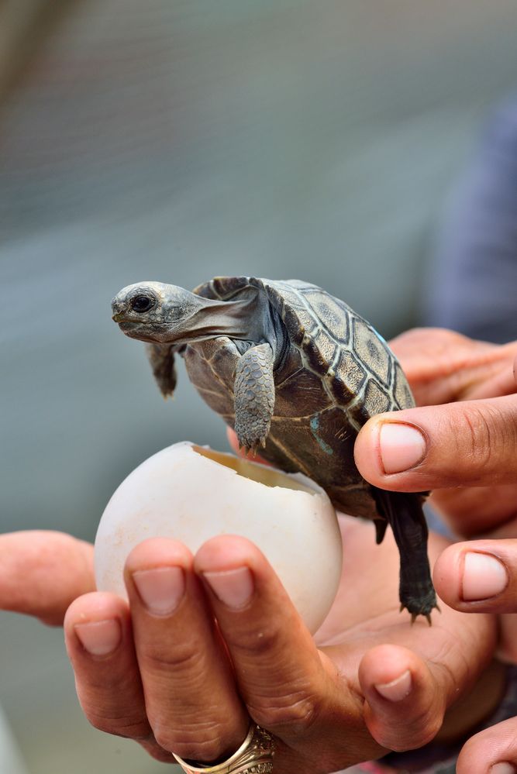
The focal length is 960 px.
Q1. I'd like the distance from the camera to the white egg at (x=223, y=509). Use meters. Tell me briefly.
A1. Looks like 0.210m.

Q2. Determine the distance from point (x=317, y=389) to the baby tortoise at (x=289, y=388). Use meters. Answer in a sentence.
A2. It comes to 0.007m.

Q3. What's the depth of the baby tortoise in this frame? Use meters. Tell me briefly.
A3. 0.221m from the camera.

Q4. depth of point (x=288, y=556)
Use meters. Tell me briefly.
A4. Somewhere near 0.212m.

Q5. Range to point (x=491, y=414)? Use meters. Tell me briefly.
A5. Close to 0.221m.

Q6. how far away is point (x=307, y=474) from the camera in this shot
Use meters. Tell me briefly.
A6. About 0.240m.

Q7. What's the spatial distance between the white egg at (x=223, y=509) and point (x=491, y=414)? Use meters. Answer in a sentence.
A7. It's about 0.065m.

